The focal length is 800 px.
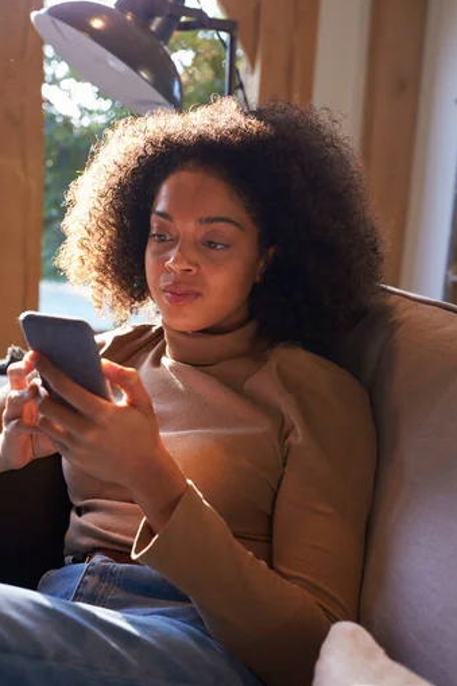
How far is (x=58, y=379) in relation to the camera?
787 millimetres

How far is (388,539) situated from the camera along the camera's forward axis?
2.84 feet

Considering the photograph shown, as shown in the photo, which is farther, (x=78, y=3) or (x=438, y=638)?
(x=78, y=3)

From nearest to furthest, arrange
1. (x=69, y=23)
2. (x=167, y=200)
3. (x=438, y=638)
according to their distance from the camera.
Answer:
1. (x=438, y=638)
2. (x=167, y=200)
3. (x=69, y=23)

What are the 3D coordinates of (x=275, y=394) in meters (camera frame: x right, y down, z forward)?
(0.06, 0.07, 1.04)

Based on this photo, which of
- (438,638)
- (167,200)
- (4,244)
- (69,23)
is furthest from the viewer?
(4,244)

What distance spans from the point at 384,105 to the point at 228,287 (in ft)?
4.92

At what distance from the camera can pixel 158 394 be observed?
114cm

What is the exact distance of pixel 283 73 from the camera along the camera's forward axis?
236 centimetres

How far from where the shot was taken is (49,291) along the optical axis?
7.81 feet

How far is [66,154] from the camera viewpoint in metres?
2.33

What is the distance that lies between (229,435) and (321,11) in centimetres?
174

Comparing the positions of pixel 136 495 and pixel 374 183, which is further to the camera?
pixel 374 183

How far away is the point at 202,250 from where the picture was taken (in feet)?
3.64

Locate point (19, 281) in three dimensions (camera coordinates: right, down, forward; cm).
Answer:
(-57, -17, 221)

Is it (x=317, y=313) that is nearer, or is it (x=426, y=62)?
(x=317, y=313)

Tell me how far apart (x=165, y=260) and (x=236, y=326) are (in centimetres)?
15

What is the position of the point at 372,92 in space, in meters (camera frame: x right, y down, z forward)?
(0.43, -0.74, 2.40)

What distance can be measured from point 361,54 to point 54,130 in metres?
0.93

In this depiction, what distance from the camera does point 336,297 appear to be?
3.80 ft

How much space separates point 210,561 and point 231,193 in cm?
53

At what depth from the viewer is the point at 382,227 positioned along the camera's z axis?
1.27 metres

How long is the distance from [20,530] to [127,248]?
0.48 m
